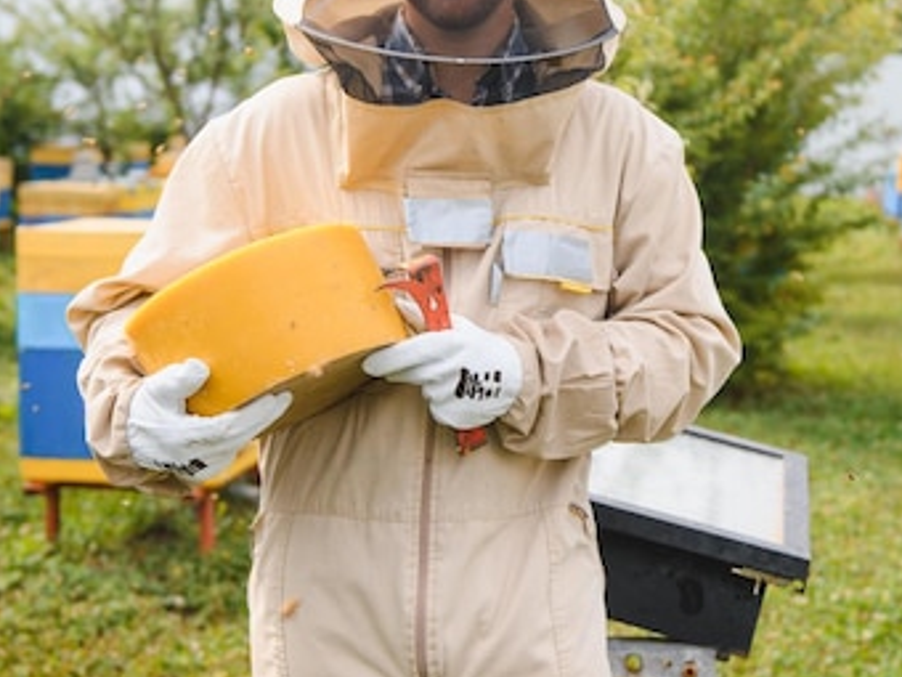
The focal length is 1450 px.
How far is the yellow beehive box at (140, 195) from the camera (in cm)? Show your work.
Edges: (118, 195), (161, 195)
Real size ≈ 22.4 cm
Size in pixels = 161 - 118 = 43 px
Depth = focal length × real size / size in pixels = 1450 × 22.4 / 43 = 755.3 cm
